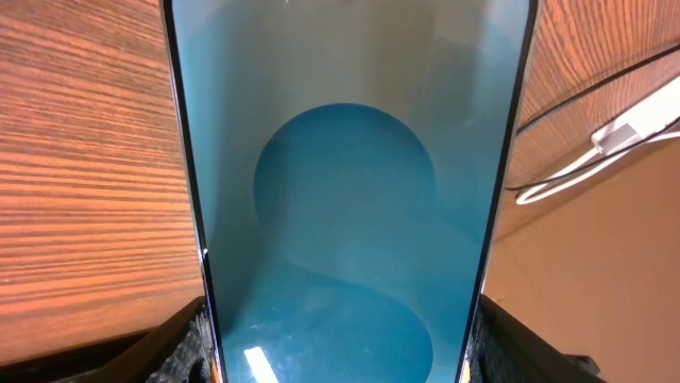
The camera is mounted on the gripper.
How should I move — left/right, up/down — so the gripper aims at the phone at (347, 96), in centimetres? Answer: 0.2 to the right and 5.9 up
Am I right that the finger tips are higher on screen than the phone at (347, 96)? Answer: no
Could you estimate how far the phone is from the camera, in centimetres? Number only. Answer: 7.1
